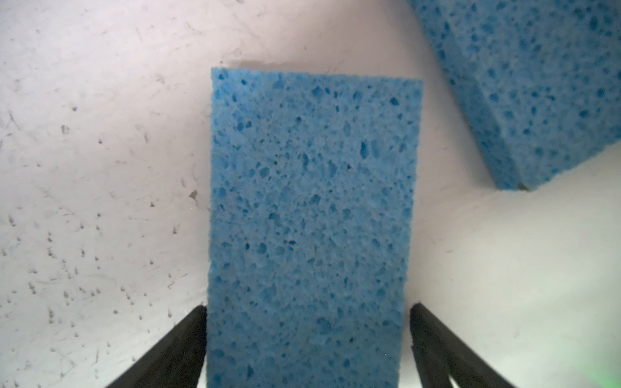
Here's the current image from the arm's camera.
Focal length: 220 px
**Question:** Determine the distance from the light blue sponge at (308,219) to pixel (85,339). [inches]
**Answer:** ~4.6 in

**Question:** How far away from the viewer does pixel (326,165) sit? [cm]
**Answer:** ~7.8 cm

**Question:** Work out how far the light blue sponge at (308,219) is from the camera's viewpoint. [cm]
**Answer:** ~7.9 cm

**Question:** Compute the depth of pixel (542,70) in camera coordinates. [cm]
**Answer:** ~8.0 cm

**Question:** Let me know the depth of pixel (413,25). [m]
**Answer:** ~0.091 m

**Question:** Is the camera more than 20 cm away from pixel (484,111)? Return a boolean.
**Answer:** false

